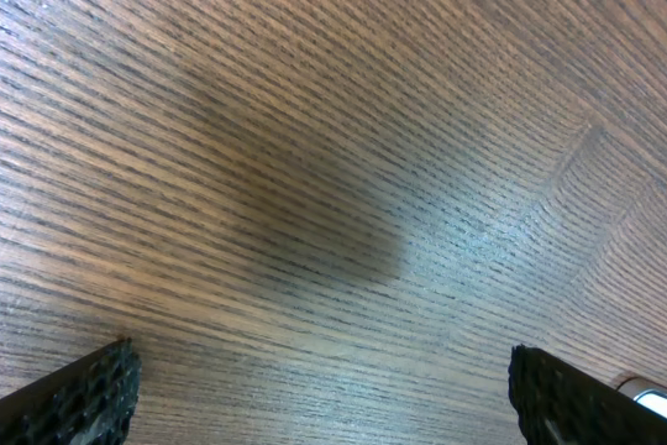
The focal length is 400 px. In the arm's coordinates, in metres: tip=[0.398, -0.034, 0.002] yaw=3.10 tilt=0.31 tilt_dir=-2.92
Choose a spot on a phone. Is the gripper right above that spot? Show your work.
Phone: at (660, 399)
Where the gripper would land: (308, 325)
Offset right in the picture ≈ 0.156 m
Offset up in the picture ≈ -0.068 m
Picture right, in the arm's axes = (cos(yaw), sin(yaw)) = (cos(3.10), sin(3.10)) = (-0.999, 0.042)
Picture up, in the arm's axes = (-sin(yaw), cos(yaw)) = (-0.042, -0.999)
Move = offset right * picture right + offset up * picture up = 0.156 * (-0.999, 0.042) + (-0.068) * (-0.042, -0.999) = (-0.153, 0.074) m
New position = tip + move = (0.398, -0.034) + (-0.153, 0.074) = (0.245, 0.040) m
Distance to move = sqrt((-0.153)^2 + 0.074^2) = 0.170 m
Lined up (within 0.02 m)? 0.170 >= 0.02, so no
